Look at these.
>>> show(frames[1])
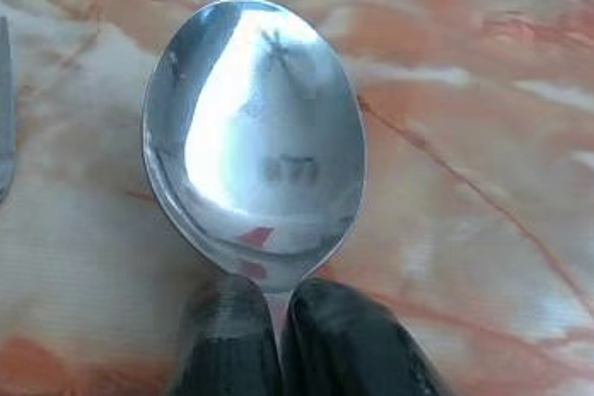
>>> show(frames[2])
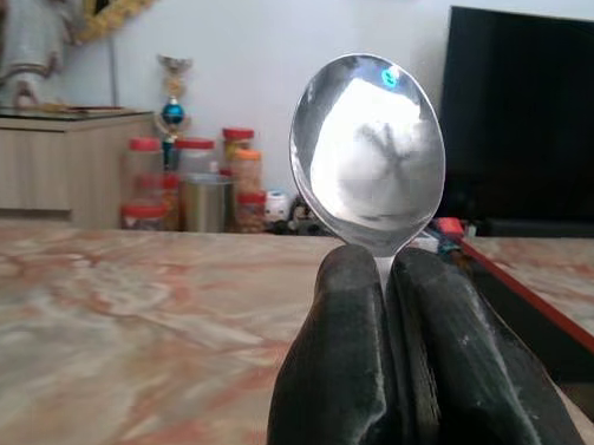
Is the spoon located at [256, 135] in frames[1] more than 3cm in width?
Yep.
